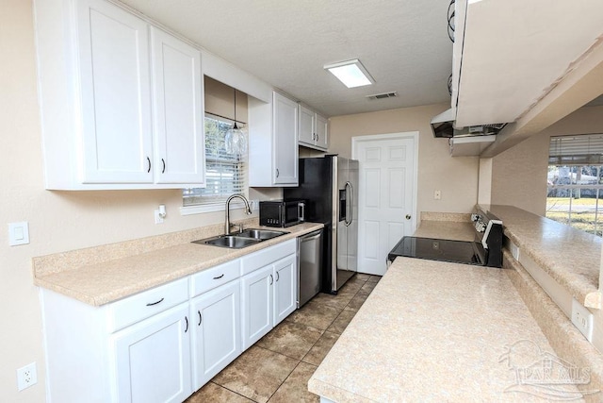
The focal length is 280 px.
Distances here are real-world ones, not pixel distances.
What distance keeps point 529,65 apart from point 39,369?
253 cm

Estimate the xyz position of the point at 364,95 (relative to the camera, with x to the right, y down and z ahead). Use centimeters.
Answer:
(71, -120, 322)

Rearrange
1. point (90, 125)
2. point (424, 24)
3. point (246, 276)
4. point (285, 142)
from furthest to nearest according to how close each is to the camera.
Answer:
point (285, 142), point (246, 276), point (424, 24), point (90, 125)

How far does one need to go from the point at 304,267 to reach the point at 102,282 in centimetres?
194

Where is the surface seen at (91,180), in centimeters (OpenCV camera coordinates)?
(-108, -11, 145)

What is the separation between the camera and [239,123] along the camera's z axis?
2982 millimetres

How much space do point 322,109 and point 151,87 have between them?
2.42 meters

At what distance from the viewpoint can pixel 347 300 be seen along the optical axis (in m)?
3.29

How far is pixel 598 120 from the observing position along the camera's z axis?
12.1 feet

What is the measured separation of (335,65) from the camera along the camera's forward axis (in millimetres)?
2387

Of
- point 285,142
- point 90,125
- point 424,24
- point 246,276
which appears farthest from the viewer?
point 285,142

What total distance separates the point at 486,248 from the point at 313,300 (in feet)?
6.64

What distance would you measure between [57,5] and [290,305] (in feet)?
8.78

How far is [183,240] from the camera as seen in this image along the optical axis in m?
2.30

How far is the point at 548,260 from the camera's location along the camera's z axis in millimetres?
962

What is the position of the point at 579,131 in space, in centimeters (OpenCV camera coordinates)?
(373, -93, 379)

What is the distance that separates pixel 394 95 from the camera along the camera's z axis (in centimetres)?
323

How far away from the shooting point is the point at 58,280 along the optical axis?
4.77ft

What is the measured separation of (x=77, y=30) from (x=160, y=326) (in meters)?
1.56

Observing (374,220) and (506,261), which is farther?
(374,220)

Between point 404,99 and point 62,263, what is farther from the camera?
point 404,99

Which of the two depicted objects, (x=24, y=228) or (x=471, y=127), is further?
(x=471, y=127)

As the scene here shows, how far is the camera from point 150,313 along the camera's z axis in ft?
4.83
